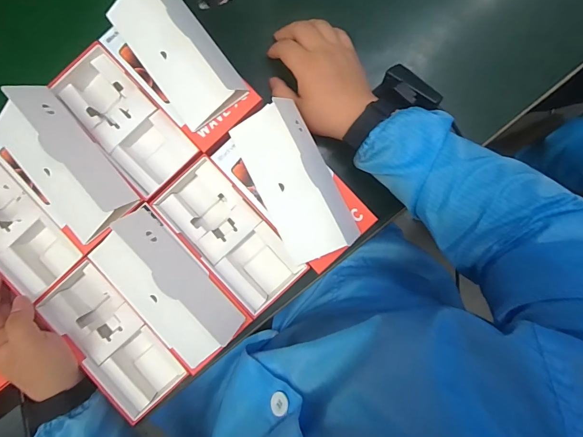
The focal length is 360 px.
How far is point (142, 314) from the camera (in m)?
0.40
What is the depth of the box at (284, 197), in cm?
40.8
